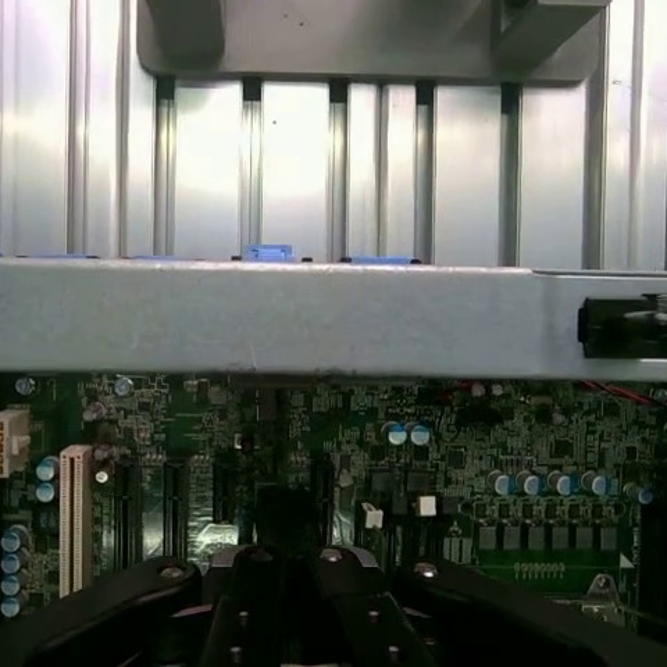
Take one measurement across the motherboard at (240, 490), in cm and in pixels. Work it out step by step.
True span ~ 27.4 cm
Endpoints: (5, 495), (650, 483)
Span in the image = sqrt((650 - 5)**2 + (495 - 483)**2) = 645 px
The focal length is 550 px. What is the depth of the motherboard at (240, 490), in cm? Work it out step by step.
Depth = focal length * true span / span in the image = 550 * 27.4 / 645 = 23.4 cm
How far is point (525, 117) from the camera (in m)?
0.25
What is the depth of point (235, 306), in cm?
8.0
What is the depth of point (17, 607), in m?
0.22
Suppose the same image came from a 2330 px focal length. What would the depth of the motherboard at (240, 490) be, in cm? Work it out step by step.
Depth = focal length * true span / span in the image = 2330 * 27.4 / 645 = 99.0 cm
